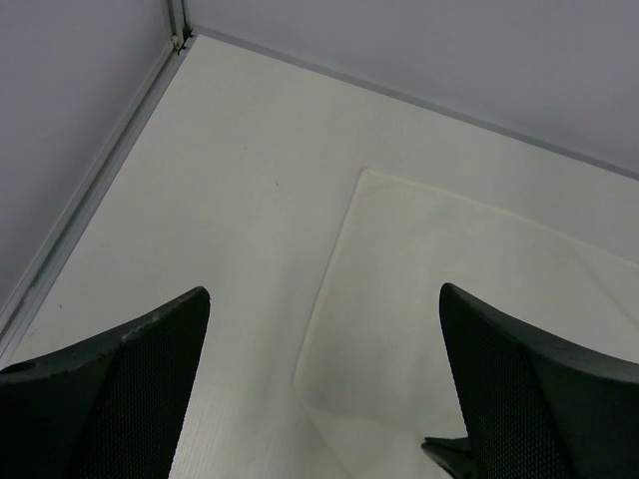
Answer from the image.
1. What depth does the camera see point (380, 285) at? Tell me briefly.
49.7 cm or so.
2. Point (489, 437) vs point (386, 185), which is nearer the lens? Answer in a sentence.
Point (489, 437) is closest.
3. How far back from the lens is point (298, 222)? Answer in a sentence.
Its depth is about 51.3 cm.
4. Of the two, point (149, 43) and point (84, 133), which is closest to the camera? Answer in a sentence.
Point (84, 133) is nearer the lens.
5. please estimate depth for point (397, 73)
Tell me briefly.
Roughly 62.8 cm.
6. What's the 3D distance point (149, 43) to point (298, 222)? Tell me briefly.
roughly 36.1 cm
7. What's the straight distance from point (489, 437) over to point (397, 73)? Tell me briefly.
About 62.0 cm.
